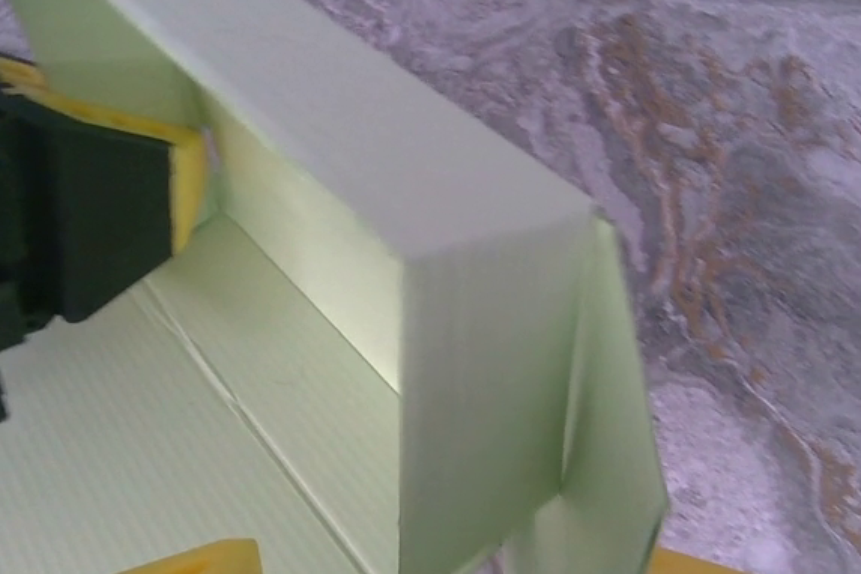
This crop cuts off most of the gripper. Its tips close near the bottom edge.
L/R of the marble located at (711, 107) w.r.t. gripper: right
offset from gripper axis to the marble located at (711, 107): 0.122m to the right, 0.057m up
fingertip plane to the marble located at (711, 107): 0.180m
